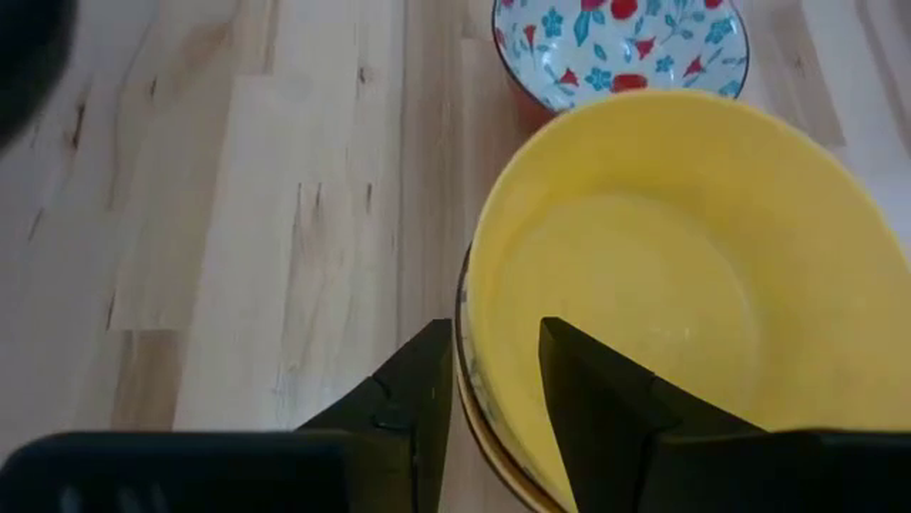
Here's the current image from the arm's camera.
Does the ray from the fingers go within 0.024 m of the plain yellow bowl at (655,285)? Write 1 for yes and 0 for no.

0

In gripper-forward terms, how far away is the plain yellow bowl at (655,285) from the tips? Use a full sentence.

To be level with the plain yellow bowl at (655,285), the gripper must still advance 0.044 m.

